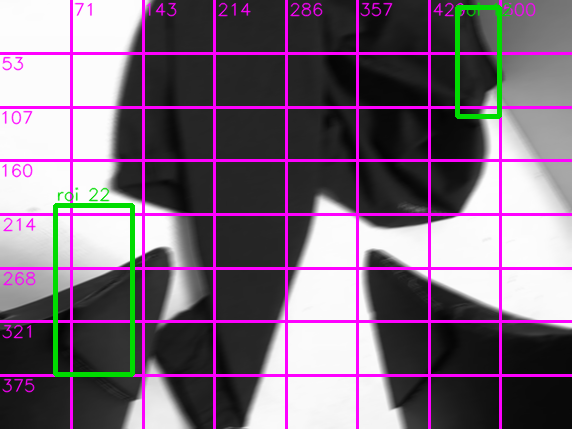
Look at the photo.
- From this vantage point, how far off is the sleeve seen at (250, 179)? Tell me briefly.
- The range from the camera to the sleeve seen at (250, 179) is 36.6 centimeters.
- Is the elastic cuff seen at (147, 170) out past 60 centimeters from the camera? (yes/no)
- No
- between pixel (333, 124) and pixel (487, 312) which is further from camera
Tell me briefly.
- Comparing pixel (333, 124) with pixel (487, 312), the object at greater depth is pixel (333, 124).
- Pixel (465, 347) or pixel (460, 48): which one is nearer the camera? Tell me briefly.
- Between pixel (465, 347) and pixel (460, 48), the one closer to the camera is pixel (465, 347).
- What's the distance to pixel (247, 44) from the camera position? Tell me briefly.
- The z-distance from the camera to pixel (247, 44) is 35.0 centimeters.
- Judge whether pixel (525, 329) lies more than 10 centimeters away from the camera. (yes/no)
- No
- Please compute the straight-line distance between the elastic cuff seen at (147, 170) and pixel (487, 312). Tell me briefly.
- The straight-line distance between the elastic cuff seen at (147, 170) and pixel (487, 312) is 30.6 centimeters.
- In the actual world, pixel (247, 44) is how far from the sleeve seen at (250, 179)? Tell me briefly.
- From pixel (247, 44) to the sleeve seen at (250, 179) it is 13.5 centimeters.
